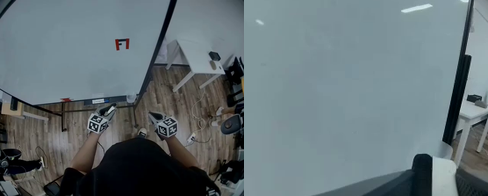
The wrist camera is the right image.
### How far does the camera sit from the point at (422, 162)? I need it in cm.
~9.9 cm

### Is it the point at (457, 118) or the point at (327, 96) that's farther from the camera?
the point at (457, 118)

### Camera distance of the point at (470, 84)? I need it in cm.
~167.8 cm

